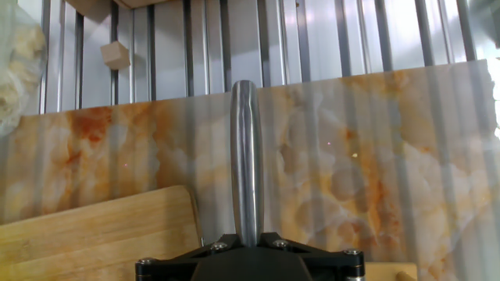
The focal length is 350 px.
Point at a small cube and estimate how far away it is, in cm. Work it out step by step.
Pixel: (113, 51)
Edges: (112, 43), (119, 68)
Size in pixels = √((119 - 112)² + (68 - 43)²) = 26 px
Actual size ≈ 2.6 cm
Distance from the camera = focal length · actual size / size in pixels = 350 · 2.6 / 26 = 35.0 cm
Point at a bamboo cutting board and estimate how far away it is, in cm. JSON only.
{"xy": [83, 243], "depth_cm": 33.2}
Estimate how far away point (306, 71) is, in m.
0.359
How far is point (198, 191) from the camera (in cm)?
34.8
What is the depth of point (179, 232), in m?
0.326
